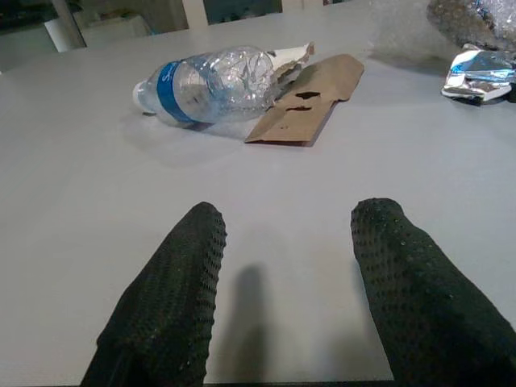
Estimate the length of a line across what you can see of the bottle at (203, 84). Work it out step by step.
Physical size ≈ 5.1 cm
Opposite edges: (197, 56), (212, 123)
Size in pixels = √((212 - 197)² + (123 - 56)²) = 69 px
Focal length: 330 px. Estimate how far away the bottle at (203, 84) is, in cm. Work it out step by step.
Distance = focal length × physical size / size in pixels = 330 × 5.1 / 69 = 24.4 cm
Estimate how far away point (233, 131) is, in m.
0.250
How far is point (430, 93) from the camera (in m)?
0.244
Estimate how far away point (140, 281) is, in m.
0.065
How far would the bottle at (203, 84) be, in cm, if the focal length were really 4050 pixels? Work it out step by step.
Distance = focal length × physical size / size in pixels = 4050 × 5.1 / 69 = 299.3 cm
